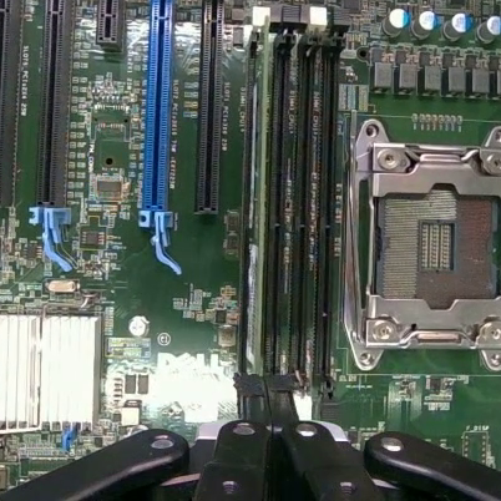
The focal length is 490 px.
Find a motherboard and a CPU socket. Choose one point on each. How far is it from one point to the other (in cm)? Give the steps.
Motherboard: pixel (180, 148), depth ~ 20.0 cm
CPU socket: pixel (439, 277), depth ~ 20.3 cm
Offset in the image plane ~ 11.9 cm
Depth offset = 20.3 - 20.0 = 0.3 cm
Distance = sqrt(offset in the image plane**2 + depth offset**2) = sqrt(11.9**2 + 0.3**2) = 11.9 cm
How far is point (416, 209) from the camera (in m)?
0.202
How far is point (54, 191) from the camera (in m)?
0.191
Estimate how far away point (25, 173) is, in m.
0.196
